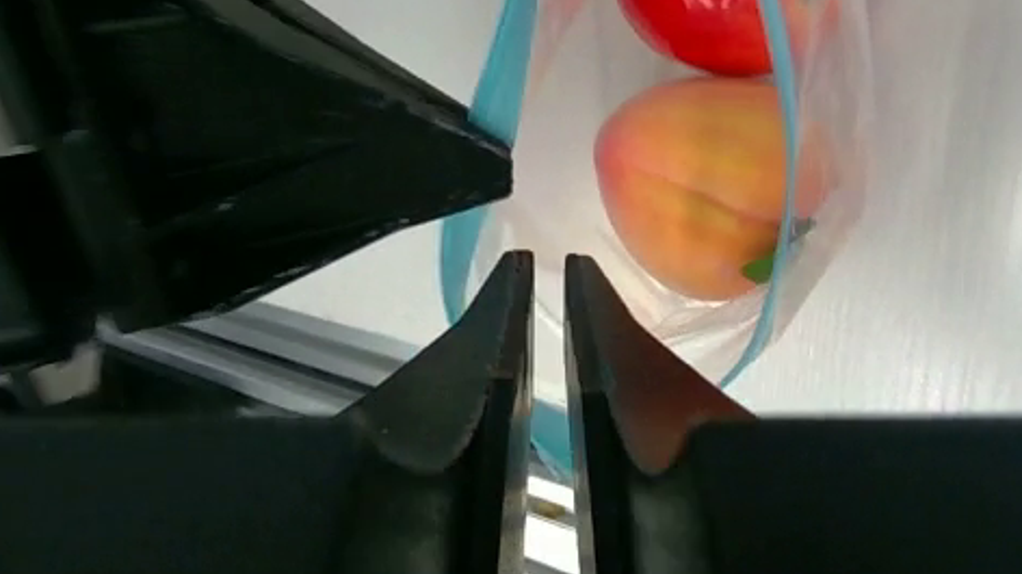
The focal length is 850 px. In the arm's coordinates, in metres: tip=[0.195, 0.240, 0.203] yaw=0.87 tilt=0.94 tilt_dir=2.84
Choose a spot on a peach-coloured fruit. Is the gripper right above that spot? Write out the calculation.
Peach-coloured fruit: pixel (689, 154)
Going straight down, the gripper lands at: (741, 216)
Error right in the picture ≈ -0.015 m
Error up in the picture ≈ 0.019 m
Picture right, in the arm's axes = (cos(yaw), sin(yaw)) = (cos(0.87), sin(0.87)) = (0.645, 0.764)
Picture up, in the arm's axes = (-sin(yaw), cos(yaw)) = (-0.764, 0.645)
Move = error right · picture right + error up · picture up = -0.015 · (0.645, 0.764) + 0.019 · (-0.764, 0.645) = (-0.024, 0.001) m
Target = tip + move = (0.195, 0.240) + (-0.024, 0.001) = (0.171, 0.241) m
Length of the move = √((-0.024)² + 0.001²) = 0.024 m
Lined up (within 0.02 m)? 0.024 ≥ 0.02, so no
